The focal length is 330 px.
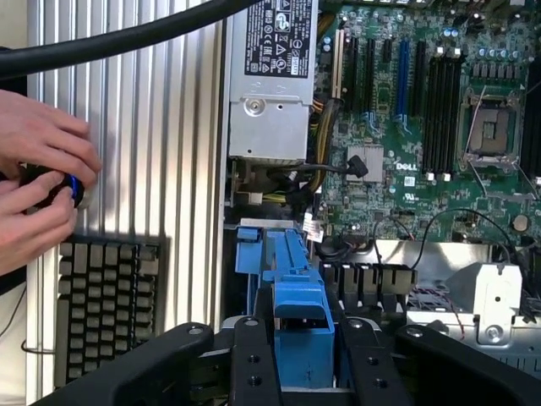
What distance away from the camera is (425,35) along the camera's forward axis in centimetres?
40.6

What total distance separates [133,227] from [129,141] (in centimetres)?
11.4

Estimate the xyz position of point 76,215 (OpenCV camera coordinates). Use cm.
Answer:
(-24.1, 1.1, 41.1)

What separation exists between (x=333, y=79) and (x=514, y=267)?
0.936ft

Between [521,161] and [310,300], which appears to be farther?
[521,161]

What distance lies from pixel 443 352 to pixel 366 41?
1.317ft

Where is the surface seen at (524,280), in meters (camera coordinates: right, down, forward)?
(0.334, 0.097, 0.432)

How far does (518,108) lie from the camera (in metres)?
0.412

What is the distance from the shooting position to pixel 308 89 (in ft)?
0.863

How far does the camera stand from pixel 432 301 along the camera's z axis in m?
0.382

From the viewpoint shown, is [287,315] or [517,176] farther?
[517,176]

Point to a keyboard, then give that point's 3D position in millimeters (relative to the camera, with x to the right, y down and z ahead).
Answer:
(102, 296), at (-210, 112, 413)

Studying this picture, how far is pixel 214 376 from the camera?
0.100m

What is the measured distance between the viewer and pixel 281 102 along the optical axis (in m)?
0.265

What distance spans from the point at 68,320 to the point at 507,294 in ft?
1.673

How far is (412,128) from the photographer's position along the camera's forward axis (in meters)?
0.415

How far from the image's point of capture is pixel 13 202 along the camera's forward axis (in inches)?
12.81
